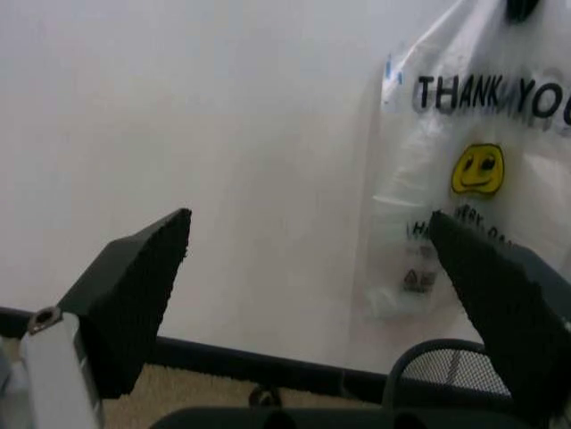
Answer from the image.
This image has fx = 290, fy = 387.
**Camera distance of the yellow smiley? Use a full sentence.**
From the lens, the yellow smiley is about 41 cm away.

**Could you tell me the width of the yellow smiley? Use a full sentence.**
To grasp the yellow smiley, the gripper must open about 7 cm.

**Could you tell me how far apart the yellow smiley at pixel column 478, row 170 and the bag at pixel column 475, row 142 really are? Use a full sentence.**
The distance of the yellow smiley at pixel column 478, row 170 from the bag at pixel column 475, row 142 is about 3 cm.

